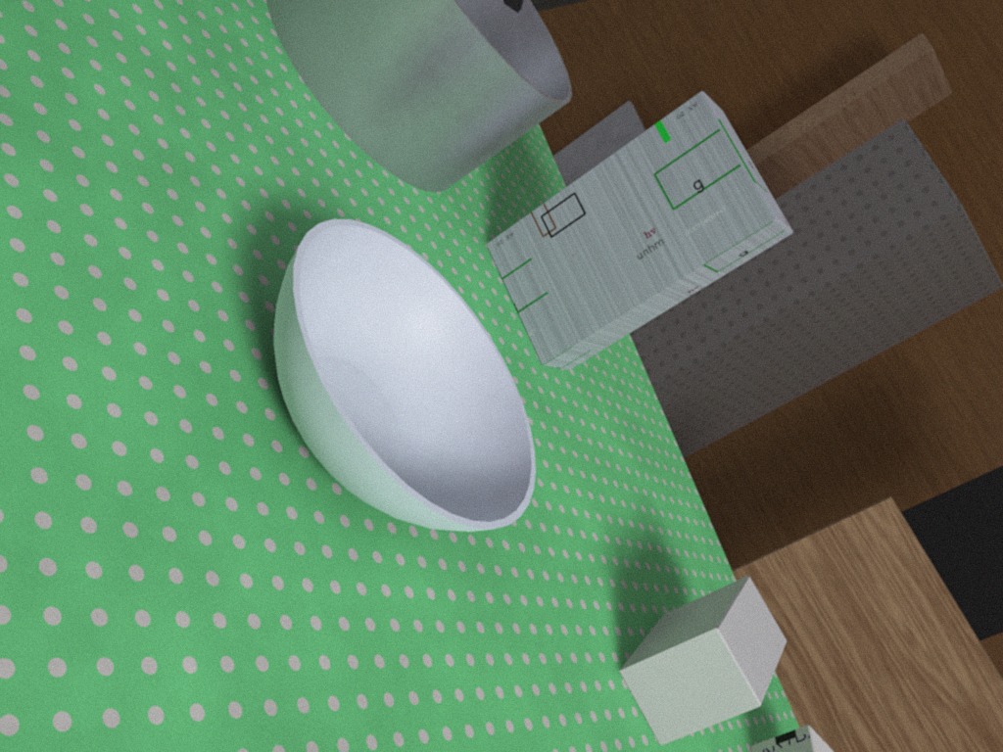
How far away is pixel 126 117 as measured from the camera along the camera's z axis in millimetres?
384

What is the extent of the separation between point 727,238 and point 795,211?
1.456m

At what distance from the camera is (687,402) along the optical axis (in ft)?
6.994

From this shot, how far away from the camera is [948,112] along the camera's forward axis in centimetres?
313.2

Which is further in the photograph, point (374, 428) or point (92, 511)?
point (374, 428)

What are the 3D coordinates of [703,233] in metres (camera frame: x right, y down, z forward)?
(0.115, -0.081, 0.549)

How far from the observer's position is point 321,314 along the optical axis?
0.406m

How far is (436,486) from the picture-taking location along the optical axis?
40.9cm

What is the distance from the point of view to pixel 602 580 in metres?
0.514

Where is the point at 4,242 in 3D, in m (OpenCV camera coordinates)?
(-0.155, -0.042, 0.301)

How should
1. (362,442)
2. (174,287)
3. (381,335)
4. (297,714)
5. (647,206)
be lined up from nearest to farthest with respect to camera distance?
1. (297,714)
2. (362,442)
3. (174,287)
4. (381,335)
5. (647,206)

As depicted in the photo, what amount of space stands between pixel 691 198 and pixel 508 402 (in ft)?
0.639

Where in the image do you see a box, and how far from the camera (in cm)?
[705, 662], 45.8 cm

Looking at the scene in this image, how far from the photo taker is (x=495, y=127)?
55.3 cm

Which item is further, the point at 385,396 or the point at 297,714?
the point at 385,396

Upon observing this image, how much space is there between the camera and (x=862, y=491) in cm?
322.7

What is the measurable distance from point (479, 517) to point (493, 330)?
20.1 centimetres

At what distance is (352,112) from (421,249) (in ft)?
0.274
